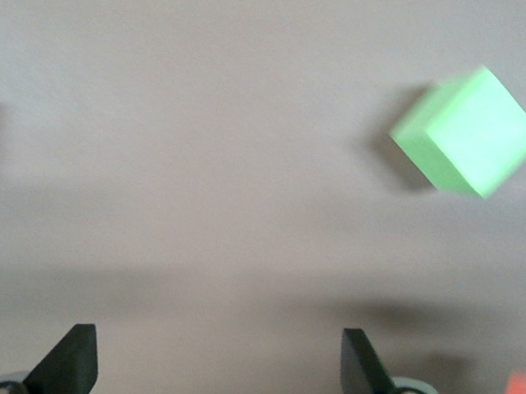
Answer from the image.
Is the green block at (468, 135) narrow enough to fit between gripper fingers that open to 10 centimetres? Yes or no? Yes.
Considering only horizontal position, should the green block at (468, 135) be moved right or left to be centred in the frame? Left.
